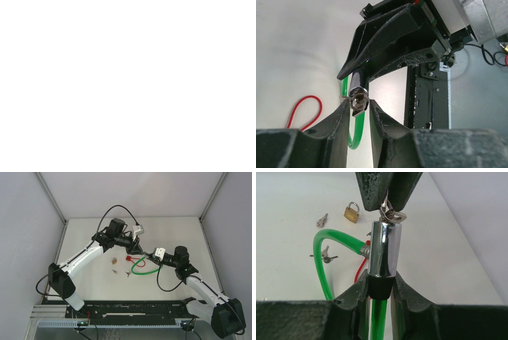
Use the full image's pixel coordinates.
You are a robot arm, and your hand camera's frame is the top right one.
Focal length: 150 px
fingertip-to-key near (359,104) distance: 0.4 cm
